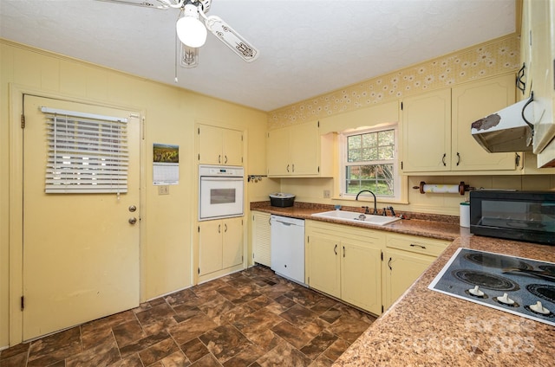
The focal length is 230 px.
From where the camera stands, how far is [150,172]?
8.44ft

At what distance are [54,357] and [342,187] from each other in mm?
3207

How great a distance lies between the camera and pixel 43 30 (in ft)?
5.70

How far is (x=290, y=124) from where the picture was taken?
348cm

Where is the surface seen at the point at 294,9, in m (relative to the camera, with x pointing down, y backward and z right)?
(-1.15, -1.53, 0.11)

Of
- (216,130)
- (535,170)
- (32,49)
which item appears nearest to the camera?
(535,170)

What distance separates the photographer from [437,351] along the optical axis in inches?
22.8

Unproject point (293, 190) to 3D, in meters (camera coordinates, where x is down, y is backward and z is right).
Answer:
(0.12, -3.78, 0.26)

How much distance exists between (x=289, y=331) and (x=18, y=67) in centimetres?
318

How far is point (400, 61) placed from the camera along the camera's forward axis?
2.17 meters

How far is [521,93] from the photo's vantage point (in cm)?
153

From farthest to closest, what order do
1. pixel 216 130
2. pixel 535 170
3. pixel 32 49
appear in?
pixel 216 130, pixel 32 49, pixel 535 170

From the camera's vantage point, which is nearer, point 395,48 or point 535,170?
point 535,170

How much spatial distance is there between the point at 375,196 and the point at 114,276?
2.93m

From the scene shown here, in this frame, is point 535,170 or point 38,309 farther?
point 38,309

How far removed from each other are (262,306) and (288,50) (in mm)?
2486

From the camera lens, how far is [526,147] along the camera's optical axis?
1.39 m

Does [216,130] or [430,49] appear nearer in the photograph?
[430,49]

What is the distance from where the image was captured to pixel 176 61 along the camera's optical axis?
211cm

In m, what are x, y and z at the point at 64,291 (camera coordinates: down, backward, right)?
(0.97, -2.09, -1.91)

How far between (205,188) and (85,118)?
1386mm

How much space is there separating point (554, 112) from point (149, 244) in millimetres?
2995

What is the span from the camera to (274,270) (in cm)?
325
